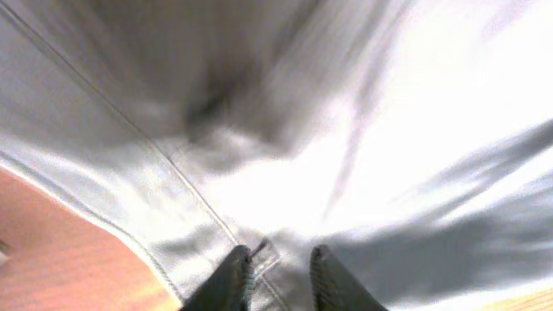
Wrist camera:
**Question:** I need to know which of the spot at pixel <547, 267> and the spot at pixel <535, 155> is farther from the camera. Reply in plain English.
**Answer:** The spot at pixel <547, 267> is further.

**Question:** Which has the larger distance to the camera, the spot at pixel <90, 224> or the spot at pixel <180, 94>? Reply in plain English.
**Answer:** The spot at pixel <90, 224> is deeper.

**Question:** Estimate the camera's range to the spot at pixel <308, 51>. No need to be exact. Reply in plain English.
**Answer:** I'd estimate 13 cm.

**Question:** Tell me how far it is between the spot at pixel <547, 267> and the spot at pixel <68, 227>. No need to be exact. Reply in plain English.
**Answer:** Approximately 32 cm.

**Question:** What's the camera's distance to the spot at pixel <68, 227>? No need to be exact. Reply in plain English.
**Answer:** Looks like 16 cm.

**Question:** Let me know the depth of the spot at pixel <114, 112>. No need to be exact. Reply in plain English.
**Answer:** That's 14 cm.

**Question:** Roughly how far is the spot at pixel <90, 224> from the spot at pixel <308, 51> in the actual scene? No need to be exact. Reply in plain English.
**Answer:** My estimate is 14 cm.

